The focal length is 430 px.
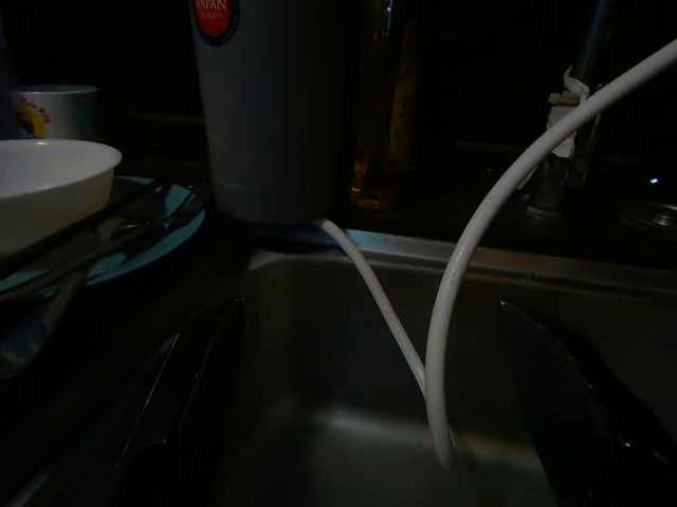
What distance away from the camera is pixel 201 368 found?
7.5 centimetres

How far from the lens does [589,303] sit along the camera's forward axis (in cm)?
32.2

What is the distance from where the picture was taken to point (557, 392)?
8.0 cm

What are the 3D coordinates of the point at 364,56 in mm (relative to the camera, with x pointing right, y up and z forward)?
(23, 159, 358)

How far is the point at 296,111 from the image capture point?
12.86 inches

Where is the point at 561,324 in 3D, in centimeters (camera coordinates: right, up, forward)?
(4.7, -1.7, 8.8)

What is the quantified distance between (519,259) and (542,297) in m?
0.034

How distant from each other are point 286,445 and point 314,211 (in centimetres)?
22.1

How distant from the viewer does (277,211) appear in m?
0.354

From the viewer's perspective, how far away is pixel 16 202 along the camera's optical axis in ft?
0.800

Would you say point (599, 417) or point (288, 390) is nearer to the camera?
point (599, 417)

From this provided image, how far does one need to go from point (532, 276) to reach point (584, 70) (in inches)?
6.51

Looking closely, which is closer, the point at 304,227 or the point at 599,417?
the point at 599,417

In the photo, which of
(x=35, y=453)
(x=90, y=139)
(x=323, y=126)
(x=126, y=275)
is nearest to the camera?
(x=35, y=453)

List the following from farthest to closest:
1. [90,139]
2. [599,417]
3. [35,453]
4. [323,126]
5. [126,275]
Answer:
[90,139] → [323,126] → [126,275] → [35,453] → [599,417]

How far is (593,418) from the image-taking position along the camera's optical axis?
7.0cm

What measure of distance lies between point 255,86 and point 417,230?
0.176 metres

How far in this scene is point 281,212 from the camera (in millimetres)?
355

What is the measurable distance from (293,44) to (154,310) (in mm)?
205

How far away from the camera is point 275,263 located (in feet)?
1.156

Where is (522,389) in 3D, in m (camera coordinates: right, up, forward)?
(0.041, -0.032, 0.093)

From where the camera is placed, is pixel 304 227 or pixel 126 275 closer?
pixel 126 275

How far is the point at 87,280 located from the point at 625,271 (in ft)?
1.232
